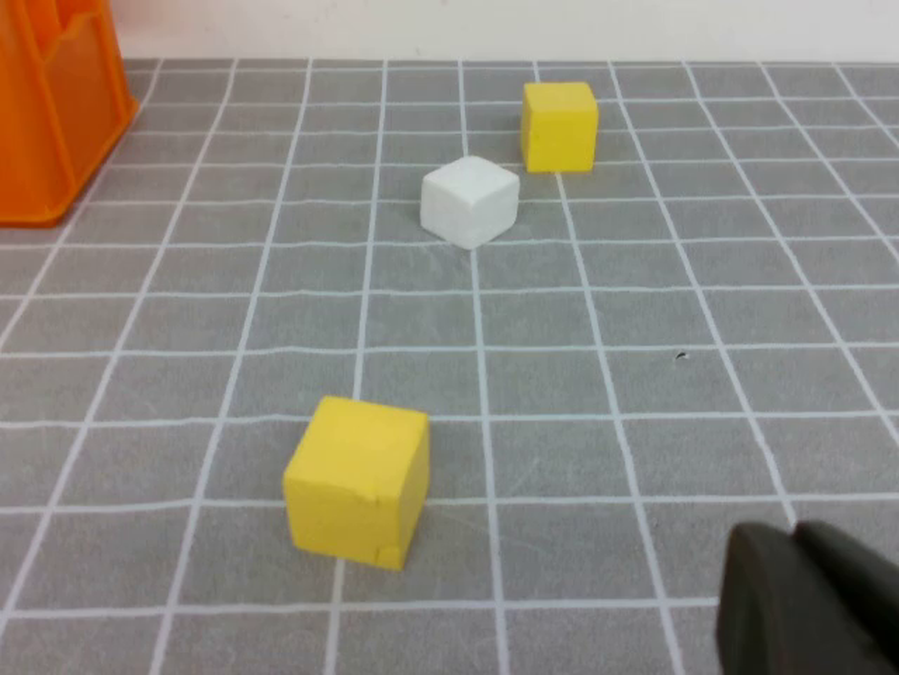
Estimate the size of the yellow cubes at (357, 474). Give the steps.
Real span ≈ 4.7 cm
Edge pixels: (339, 557), (373, 404)
Apparent span = √((373 − 339)² + (557 − 404)²) = 157 px
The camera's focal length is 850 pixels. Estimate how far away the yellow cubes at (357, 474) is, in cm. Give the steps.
Depth = focal length × real span / apparent span = 850 × 4.7 / 157 = 25.4 cm
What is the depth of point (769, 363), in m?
0.331
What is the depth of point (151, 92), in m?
0.523
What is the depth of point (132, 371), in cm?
32.8
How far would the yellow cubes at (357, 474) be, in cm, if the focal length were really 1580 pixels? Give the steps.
Depth = focal length × real span / apparent span = 1580 × 4.7 / 157 = 47.3 cm
